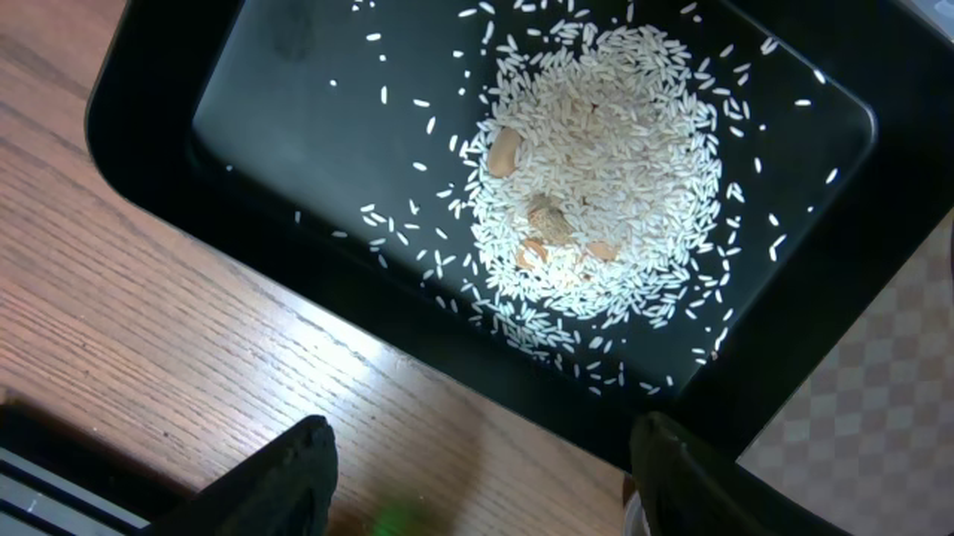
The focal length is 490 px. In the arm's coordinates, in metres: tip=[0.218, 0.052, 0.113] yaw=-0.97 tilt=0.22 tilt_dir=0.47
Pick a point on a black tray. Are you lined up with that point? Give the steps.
Black tray: pixel (257, 170)
Spot straight below the gripper: (470, 280)
Gap right in the picture ≈ -0.090 m
Gap up in the picture ≈ 0.047 m
Picture right, in the arm's axes = (cos(yaw), sin(yaw)) = (cos(-0.97), sin(-0.97)) = (0.565, -0.825)
Picture up, in the arm's axes = (-sin(yaw), cos(yaw)) = (0.825, 0.565)
Move = gap right × picture right + gap up × picture up = -0.090 × (0.565, -0.825) + 0.047 × (0.825, 0.565) = (-0.012, 0.101) m
New position = tip + move = (0.218, 0.052) + (-0.012, 0.101) = (0.206, 0.153) m
Distance to move = √((-0.012)² + 0.101²) = 0.102 m
Lined up (within 0.02 m)? 0.102 ≥ 0.02, so no
